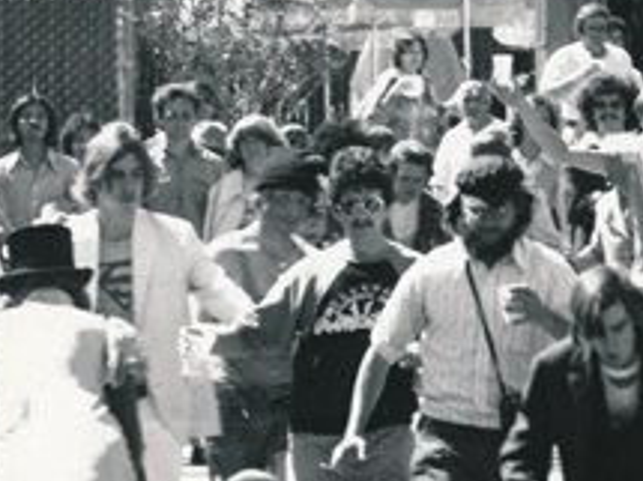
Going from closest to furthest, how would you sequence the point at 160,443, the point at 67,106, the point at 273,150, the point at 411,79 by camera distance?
the point at 160,443
the point at 273,150
the point at 411,79
the point at 67,106

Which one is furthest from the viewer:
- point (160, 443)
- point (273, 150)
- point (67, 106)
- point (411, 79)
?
point (67, 106)

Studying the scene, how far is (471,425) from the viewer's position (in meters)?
12.8

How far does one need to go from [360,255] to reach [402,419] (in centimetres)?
52

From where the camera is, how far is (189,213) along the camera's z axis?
2064 centimetres

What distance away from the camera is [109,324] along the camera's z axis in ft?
38.1

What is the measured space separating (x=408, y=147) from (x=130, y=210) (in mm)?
5635

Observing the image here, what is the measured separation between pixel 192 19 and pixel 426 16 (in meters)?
3.72

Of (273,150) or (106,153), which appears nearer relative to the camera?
(106,153)

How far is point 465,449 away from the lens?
1274 centimetres

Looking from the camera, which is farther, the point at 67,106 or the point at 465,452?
the point at 67,106

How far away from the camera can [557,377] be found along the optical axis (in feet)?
40.1

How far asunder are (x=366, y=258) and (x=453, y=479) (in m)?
0.78

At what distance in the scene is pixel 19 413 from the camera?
37.5 ft

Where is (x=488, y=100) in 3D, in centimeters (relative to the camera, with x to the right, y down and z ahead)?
(89, -75, 2303)

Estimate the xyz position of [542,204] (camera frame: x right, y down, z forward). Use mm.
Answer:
(963, -156, 18867)

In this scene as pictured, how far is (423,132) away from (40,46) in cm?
742

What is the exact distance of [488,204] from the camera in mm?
12696

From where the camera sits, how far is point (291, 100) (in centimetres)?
3199

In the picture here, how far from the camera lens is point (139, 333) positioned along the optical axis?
42.0 ft

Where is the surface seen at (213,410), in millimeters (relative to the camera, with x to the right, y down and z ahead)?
(-323, 512, 12943)

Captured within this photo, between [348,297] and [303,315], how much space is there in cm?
15

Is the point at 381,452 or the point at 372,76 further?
the point at 372,76
